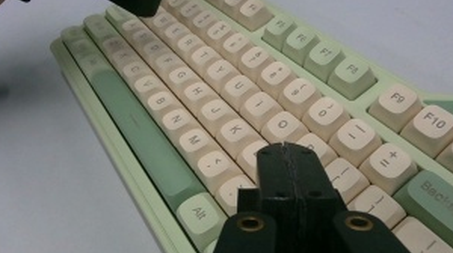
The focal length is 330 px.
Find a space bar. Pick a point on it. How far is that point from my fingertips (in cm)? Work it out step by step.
Where the fingertips would meet: at (280, 167), depth ~ 11.2 cm
Space bar: at (174, 178), depth ~ 15.3 cm
Forward = object depth - fingertip depth = 15.3 - 11.2 = 4.1 cm
Right of the fingertips ~ -4.6 cm
Down from the fingertips ~ 0.7 cm
Straight-line distance = sqrt(forward**2 + right**2 + down**2) = sqrt(4.1**2 + (-4.6)**2 + 0.7**2) = 6.2 cm
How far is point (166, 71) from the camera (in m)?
0.199
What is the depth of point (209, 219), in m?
0.138
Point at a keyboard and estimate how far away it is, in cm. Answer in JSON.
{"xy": [213, 79], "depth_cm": 18.7}
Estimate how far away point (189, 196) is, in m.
0.147
